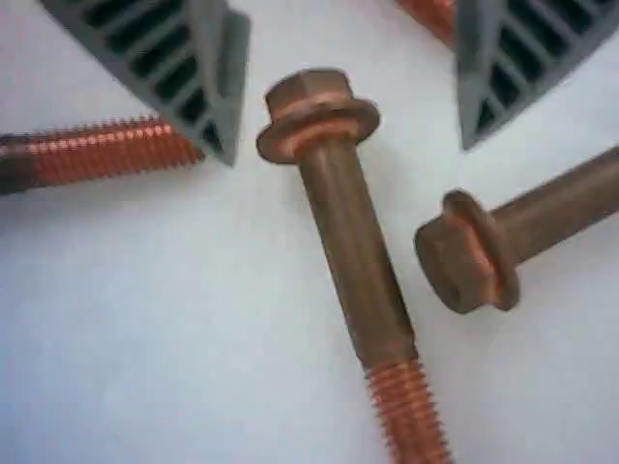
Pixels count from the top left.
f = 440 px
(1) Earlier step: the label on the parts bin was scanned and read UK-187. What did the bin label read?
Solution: The bin label read UK-187.
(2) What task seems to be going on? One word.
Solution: Picking
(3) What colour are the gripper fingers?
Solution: Grey
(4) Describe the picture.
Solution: Two grey ribbed gripper fingers are held above several copper-coloured flanged bolts lying on a white surface.
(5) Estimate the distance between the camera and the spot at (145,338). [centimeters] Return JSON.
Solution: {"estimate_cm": 17.1}
